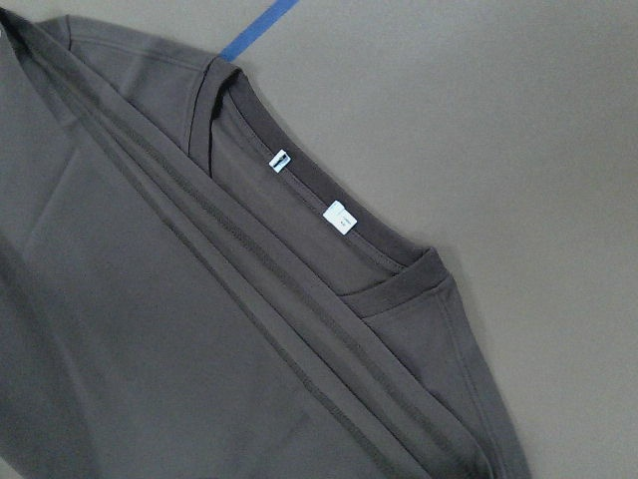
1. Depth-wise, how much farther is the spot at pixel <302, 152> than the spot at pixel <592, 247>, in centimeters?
From the camera, the spot at pixel <302, 152> is more distant than the spot at pixel <592, 247> by 5 centimeters.
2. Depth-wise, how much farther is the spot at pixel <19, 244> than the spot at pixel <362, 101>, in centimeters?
From the camera, the spot at pixel <19, 244> is more distant than the spot at pixel <362, 101> by 8 centimeters.
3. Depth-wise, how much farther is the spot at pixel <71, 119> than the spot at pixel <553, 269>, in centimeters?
From the camera, the spot at pixel <71, 119> is more distant than the spot at pixel <553, 269> by 10 centimeters.
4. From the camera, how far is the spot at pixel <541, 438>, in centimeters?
The camera sees the spot at pixel <541, 438> at a depth of 27 centimeters.
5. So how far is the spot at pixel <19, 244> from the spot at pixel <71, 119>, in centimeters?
distance from the spot at pixel <19, 244> to the spot at pixel <71, 119> is roughly 11 centimeters
